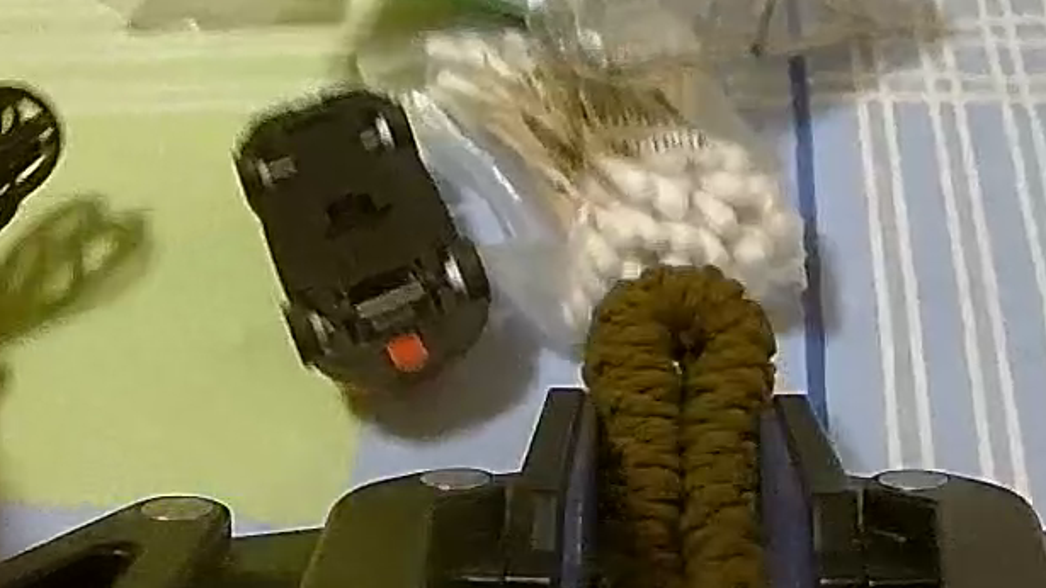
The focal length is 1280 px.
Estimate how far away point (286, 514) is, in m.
0.194
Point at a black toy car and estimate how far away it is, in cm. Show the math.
Pixel: (381, 277)
Edges: (275, 270), (450, 212)
Size in pixels = sqrt((450 - 275)^2 + (270 - 212)^2) = 184 px
True size ≈ 3.2 cm
Depth = focal length * true size / size in pixels = 1280 * 3.2 / 184 = 22.3 cm
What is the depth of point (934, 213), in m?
0.236
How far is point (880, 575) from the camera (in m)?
0.091
